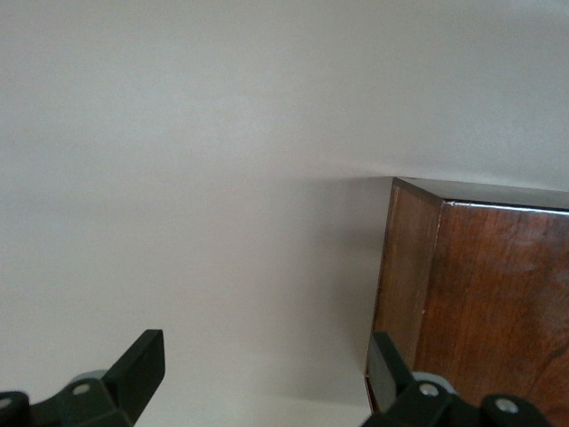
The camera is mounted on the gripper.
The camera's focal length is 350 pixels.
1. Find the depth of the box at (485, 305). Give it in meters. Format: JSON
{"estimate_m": 0.337}
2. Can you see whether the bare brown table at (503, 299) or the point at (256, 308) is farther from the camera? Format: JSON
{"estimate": "point at (256, 308)"}
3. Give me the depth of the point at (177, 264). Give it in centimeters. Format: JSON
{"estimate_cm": 58.6}
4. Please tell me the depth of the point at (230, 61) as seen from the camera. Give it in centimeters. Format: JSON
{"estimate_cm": 51.6}
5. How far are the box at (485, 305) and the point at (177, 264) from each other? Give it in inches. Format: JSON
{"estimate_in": 17.7}
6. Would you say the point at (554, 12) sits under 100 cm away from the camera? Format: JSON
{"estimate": true}
